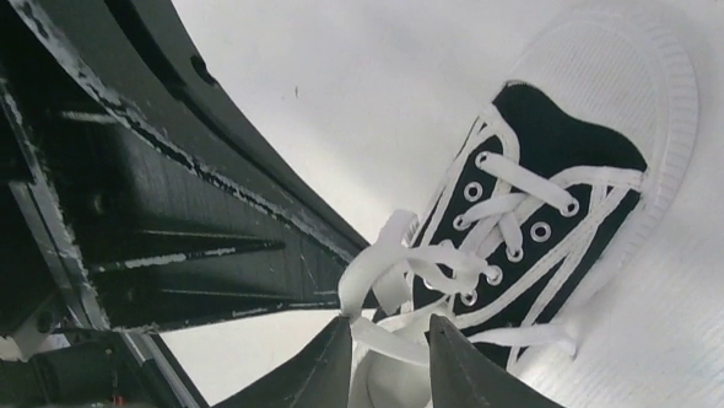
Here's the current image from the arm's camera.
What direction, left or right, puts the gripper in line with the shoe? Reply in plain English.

Measured against the claw, the shoe lies right.

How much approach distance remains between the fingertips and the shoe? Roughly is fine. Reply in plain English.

The axial distance from the jaws to the shoe is 3 inches.

